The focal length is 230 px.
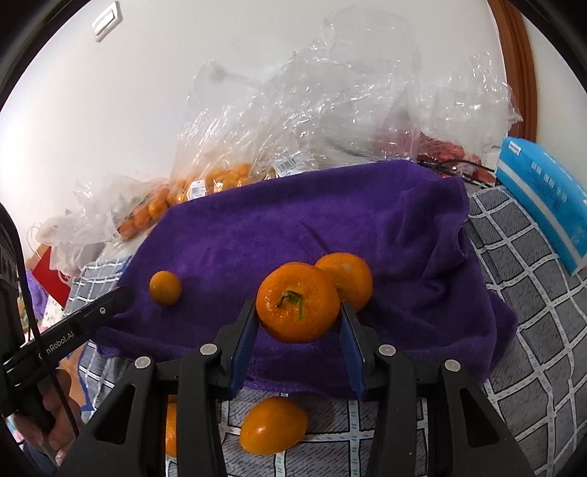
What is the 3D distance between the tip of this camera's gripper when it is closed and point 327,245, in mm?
81

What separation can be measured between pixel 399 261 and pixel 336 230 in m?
0.069

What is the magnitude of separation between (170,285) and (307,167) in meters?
0.196

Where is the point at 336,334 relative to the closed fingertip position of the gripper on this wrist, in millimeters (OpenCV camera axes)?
(23, 18, 7)

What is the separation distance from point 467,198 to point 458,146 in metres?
0.179

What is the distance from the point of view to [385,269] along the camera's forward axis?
0.158 metres

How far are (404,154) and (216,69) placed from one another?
26.0 cm

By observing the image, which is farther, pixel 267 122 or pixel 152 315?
pixel 267 122

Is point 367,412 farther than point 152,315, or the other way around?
point 152,315

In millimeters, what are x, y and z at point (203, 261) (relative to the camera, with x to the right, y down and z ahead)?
(-103, 13, 230)

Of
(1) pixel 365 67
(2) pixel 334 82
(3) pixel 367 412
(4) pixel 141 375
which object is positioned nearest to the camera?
(4) pixel 141 375

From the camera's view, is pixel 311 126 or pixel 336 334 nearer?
pixel 336 334

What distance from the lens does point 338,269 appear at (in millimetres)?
133

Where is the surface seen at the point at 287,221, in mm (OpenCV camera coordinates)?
(-12, -30, 236)

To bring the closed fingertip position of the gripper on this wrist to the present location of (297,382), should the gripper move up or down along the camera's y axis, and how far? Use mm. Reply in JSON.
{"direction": "down", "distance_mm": 43}

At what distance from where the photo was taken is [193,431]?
3.9 cm

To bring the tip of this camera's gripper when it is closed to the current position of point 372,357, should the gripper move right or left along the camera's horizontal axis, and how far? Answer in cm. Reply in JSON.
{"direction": "right", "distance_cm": 2.6}

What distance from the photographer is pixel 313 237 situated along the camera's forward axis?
20.6cm

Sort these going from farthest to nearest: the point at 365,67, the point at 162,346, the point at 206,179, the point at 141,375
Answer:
the point at 206,179
the point at 365,67
the point at 162,346
the point at 141,375

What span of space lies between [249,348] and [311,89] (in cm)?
26.4

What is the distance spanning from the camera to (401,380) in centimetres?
5.9

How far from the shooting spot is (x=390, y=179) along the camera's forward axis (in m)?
0.215

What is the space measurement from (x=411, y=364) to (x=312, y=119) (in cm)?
25.3

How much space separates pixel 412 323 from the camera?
123 mm

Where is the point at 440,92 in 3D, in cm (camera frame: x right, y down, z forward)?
(23.8, -26.3, 25.2)

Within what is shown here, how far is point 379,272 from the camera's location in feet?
0.519

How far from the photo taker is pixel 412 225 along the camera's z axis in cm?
16.5
